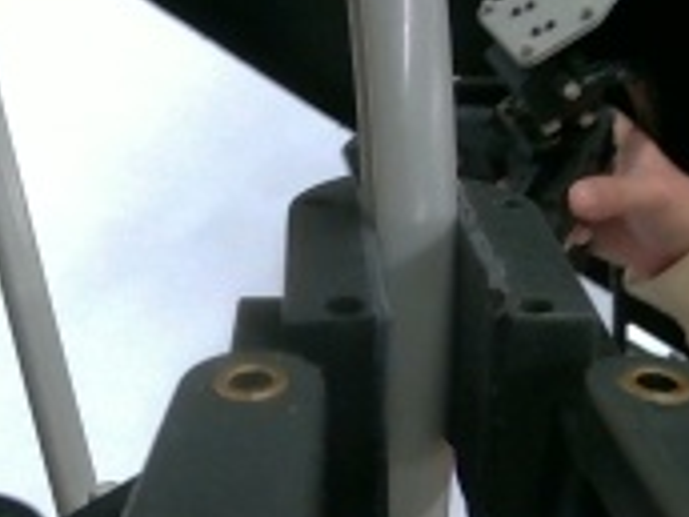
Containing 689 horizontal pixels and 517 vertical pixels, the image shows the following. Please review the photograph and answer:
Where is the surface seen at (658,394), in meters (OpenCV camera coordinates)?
(0.029, 0.013, 0.079)

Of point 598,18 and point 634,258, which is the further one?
point 634,258

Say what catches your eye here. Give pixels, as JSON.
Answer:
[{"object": "clothes hanger", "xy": [402, 114]}]

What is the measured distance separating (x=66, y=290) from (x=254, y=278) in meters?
0.11

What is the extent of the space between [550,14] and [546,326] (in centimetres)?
37.8

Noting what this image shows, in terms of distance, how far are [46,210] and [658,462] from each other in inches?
17.90

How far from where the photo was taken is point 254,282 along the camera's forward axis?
510 millimetres

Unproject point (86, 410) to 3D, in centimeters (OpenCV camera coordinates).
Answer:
(-11.8, 7.0, 39.5)

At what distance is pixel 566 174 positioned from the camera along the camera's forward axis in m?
0.43

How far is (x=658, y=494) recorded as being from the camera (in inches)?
2.56

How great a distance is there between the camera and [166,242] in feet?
1.65

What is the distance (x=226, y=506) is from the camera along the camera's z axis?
0.210ft

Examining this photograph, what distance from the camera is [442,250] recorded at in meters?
0.10

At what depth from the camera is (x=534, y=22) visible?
17.01 inches

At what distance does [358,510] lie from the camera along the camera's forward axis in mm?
89

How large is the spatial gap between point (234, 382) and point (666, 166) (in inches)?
16.75

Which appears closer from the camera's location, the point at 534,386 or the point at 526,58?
the point at 534,386

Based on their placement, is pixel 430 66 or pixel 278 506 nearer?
pixel 278 506
